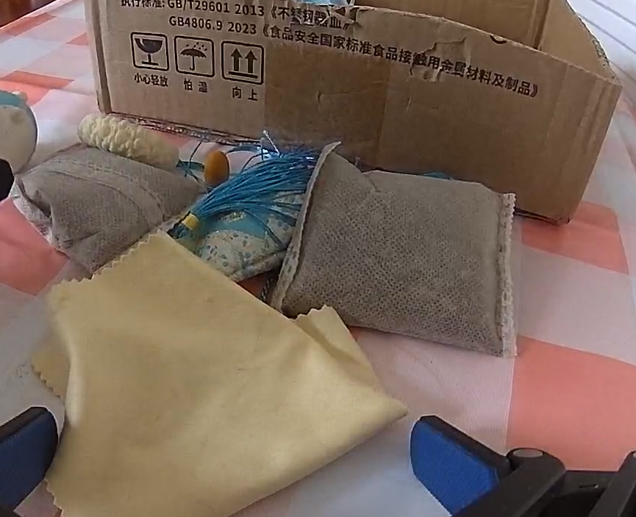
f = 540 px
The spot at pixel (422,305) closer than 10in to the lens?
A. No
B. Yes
B.
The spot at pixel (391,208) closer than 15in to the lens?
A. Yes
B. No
A.
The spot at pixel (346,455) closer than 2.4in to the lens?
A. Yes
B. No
B.
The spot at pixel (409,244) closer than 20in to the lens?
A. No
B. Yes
B.
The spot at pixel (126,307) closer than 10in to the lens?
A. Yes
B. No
A.
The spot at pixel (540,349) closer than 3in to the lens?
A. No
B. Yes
A.
